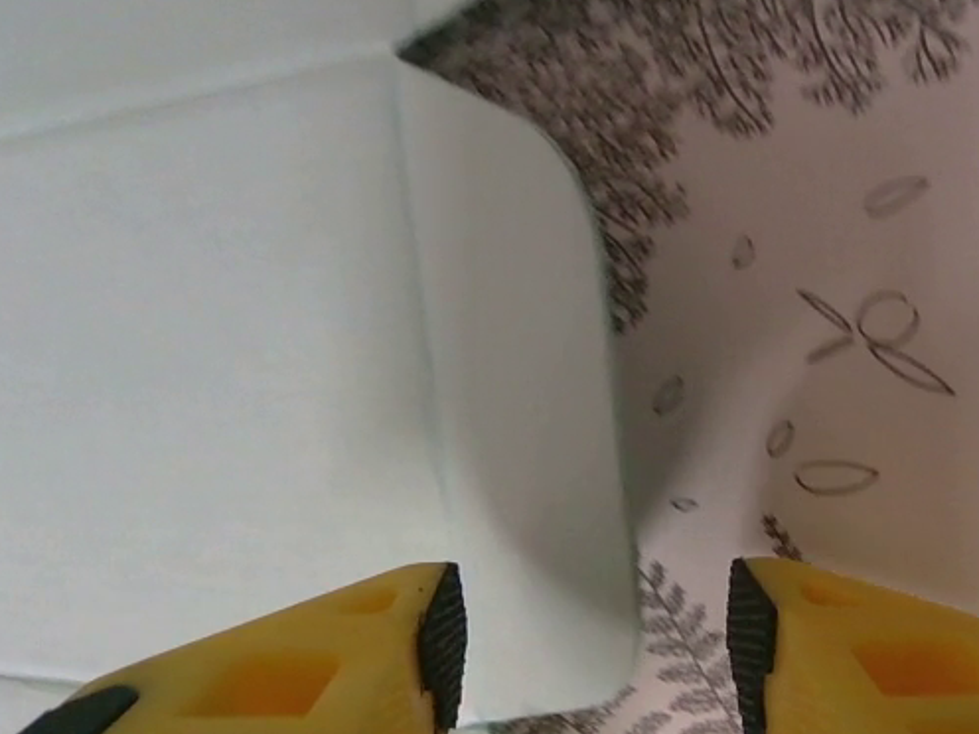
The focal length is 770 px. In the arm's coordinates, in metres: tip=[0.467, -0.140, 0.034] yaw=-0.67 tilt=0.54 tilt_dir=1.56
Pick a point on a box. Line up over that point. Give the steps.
Box: at (190, 324)
Spot straight below the gripper: (633, 554)
Gap right in the picture ~ -0.078 m
Gap up in the picture ~ 0.033 m
Picture right, in the arm's axes = (cos(yaw), sin(yaw)) = (cos(-0.67), sin(-0.67)) = (0.784, -0.621)
Picture up, in the arm's axes = (-sin(yaw), cos(yaw)) = (0.621, 0.784)
Move = gap right * picture right + gap up * picture up = -0.078 * (0.784, -0.621) + 0.033 * (0.621, 0.784) = (-0.041, 0.074) m
Goal = tip + move = (0.467, -0.140) + (-0.041, 0.074) = (0.426, -0.066) m
Length of the move = sqrt((-0.041)**2 + 0.074**2) = 0.085 m
Lined up before the move (within 0.02 m)? 0.085 >= 0.02, so no
